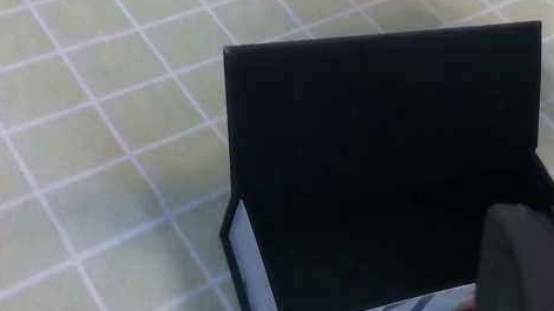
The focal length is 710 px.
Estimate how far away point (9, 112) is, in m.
0.363
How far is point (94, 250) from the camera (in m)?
0.320
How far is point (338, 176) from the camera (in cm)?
32.0
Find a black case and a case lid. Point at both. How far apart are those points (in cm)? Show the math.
Black case: at (377, 146), depth ≈ 32.4 cm
Case lid: at (370, 116), depth ≈ 32.0 cm
Offset in the image plane ≈ 1.4 cm
Depth offset = 32.4 − 32.0 = 0.4 cm
Total distance = √(offset in the image plane² + depth offset²) = √(1.4² + 0.4²) = 1.5 cm
